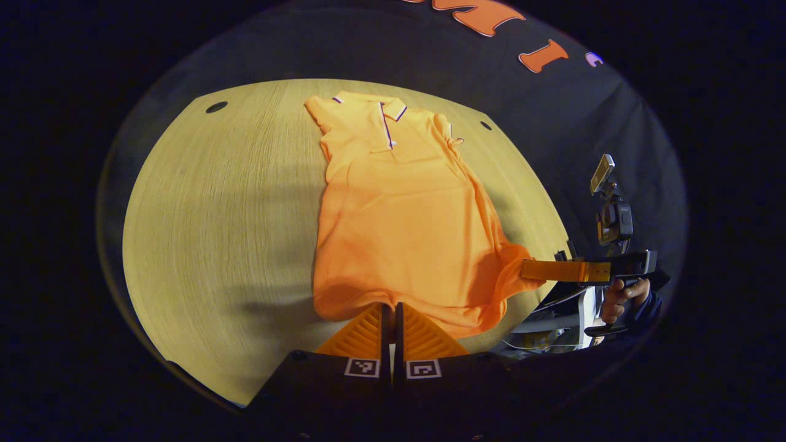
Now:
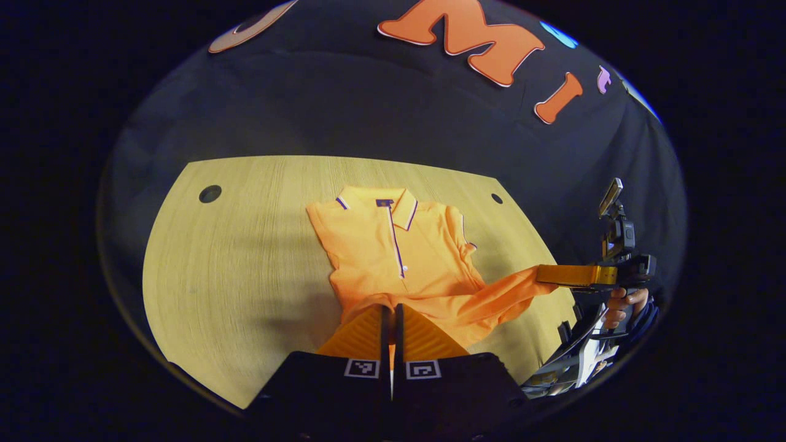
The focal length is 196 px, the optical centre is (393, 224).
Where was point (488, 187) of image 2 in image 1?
[477, 116]
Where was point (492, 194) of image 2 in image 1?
[481, 121]
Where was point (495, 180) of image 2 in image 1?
[485, 114]
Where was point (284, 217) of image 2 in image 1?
[284, 110]
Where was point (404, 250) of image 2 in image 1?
[394, 132]
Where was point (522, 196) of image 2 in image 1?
[511, 131]
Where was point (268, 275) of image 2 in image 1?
[262, 144]
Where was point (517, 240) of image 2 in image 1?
[506, 159]
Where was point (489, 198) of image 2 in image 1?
[478, 124]
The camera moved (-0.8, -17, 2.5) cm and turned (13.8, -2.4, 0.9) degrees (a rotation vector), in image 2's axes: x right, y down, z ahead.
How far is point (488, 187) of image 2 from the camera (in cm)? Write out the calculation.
In image 1: (477, 116)
Lens distortion: too large to triangulate
Estimated depth: about 67.4 cm
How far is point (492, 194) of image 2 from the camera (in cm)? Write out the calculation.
In image 1: (481, 121)
Lens distortion: too large to triangulate
Estimated depth: about 65.1 cm
